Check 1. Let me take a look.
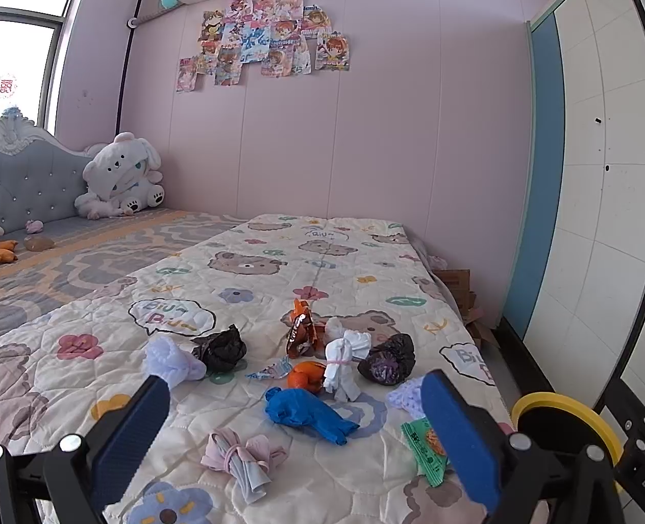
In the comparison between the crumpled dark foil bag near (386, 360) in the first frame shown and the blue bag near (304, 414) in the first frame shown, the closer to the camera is the blue bag.
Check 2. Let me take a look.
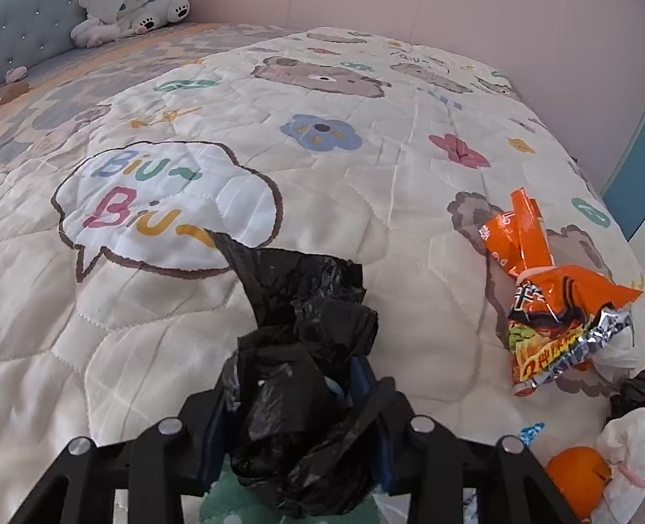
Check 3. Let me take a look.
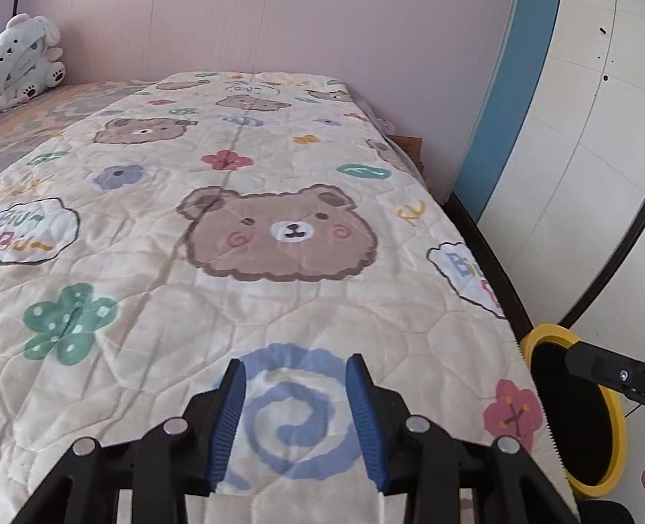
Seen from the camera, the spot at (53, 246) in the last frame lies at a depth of twenty-five centimetres.
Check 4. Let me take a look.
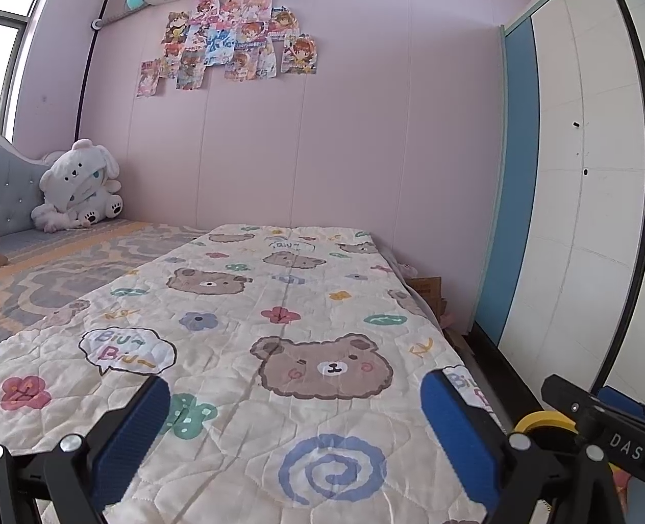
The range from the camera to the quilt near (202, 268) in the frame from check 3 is twenty-seven centimetres.
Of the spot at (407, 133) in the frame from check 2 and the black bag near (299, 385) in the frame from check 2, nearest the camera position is the black bag near (299, 385) in the frame from check 2.
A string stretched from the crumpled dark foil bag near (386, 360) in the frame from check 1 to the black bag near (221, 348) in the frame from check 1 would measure twenty-three centimetres.
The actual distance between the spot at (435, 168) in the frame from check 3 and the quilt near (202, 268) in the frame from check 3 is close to one hundred seventy centimetres.
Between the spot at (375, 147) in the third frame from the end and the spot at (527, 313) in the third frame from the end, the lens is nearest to the spot at (527, 313) in the third frame from the end.
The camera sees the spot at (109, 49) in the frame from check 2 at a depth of eighty-four centimetres.
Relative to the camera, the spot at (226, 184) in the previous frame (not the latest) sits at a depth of forty-one centimetres.
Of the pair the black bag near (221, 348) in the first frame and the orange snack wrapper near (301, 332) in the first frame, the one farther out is the orange snack wrapper.
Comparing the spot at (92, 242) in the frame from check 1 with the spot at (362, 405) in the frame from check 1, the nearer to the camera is the spot at (362, 405) in the frame from check 1.
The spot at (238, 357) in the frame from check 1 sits forty-one centimetres from the camera.
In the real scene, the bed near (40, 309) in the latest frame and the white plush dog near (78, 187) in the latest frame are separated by one hundred forty-four centimetres, point to point.
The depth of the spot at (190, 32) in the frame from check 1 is one hundred seventy-three centimetres.
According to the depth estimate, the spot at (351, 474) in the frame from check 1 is twenty-five centimetres from the camera.
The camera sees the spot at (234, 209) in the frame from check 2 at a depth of nineteen centimetres.
